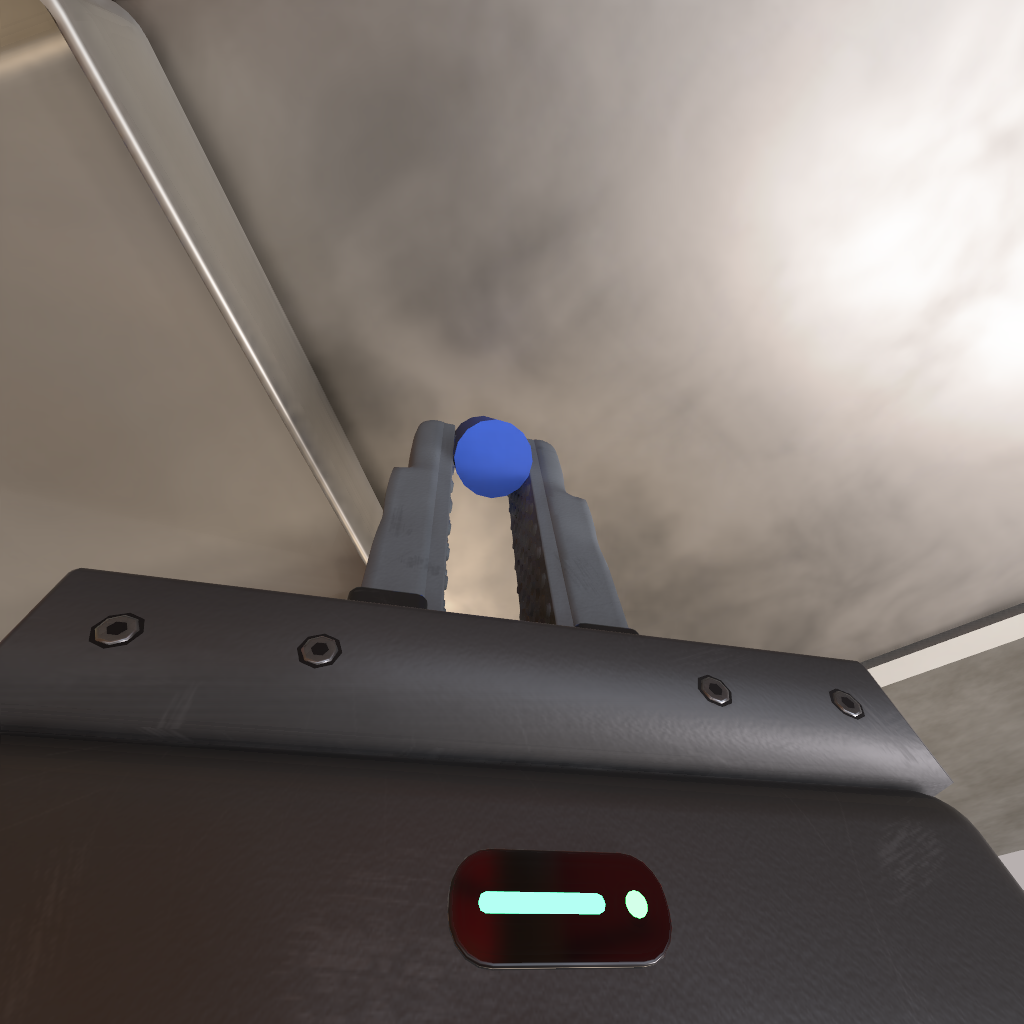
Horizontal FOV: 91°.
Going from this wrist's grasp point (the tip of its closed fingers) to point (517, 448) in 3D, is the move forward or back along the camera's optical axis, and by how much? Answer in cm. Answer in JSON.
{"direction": "back", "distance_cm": 2.4}

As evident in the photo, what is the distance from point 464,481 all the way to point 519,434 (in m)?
0.018

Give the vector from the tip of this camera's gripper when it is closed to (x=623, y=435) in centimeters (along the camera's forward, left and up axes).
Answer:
(3.8, -5.1, 1.3)

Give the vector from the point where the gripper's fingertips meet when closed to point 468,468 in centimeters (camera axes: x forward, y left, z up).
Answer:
(-2.5, 0.2, -0.5)

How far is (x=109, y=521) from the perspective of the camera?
0.194 m

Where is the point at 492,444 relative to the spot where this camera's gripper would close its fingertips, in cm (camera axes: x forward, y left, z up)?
(-2.5, -0.4, 0.1)

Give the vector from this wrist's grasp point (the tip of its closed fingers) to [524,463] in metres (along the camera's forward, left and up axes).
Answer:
(-0.023, -0.012, -0.003)

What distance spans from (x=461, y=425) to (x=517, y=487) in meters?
0.032

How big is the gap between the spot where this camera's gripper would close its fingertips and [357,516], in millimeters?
51

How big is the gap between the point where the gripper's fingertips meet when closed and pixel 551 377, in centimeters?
4.5

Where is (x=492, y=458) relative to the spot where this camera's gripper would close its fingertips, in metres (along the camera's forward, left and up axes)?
(-0.025, -0.004, -0.002)

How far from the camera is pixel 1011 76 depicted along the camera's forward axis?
0.135 meters

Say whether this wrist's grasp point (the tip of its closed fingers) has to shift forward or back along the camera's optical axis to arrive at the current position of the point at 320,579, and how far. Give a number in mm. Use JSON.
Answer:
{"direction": "forward", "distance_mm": 66}

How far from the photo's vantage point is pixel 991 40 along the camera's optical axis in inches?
5.12

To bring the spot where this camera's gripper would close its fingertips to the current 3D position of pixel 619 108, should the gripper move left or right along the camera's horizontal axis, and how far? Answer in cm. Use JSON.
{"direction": "right", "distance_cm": 3.8}

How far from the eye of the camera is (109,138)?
0.421ft

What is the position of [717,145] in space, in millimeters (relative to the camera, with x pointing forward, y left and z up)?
(139, -57, 102)

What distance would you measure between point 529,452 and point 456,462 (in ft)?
0.062

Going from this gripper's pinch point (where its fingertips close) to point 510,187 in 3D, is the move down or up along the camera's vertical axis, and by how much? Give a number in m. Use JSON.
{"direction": "up", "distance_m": 0.076}

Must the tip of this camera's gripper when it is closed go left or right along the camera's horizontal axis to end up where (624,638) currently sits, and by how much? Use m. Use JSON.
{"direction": "right", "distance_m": 0.025}
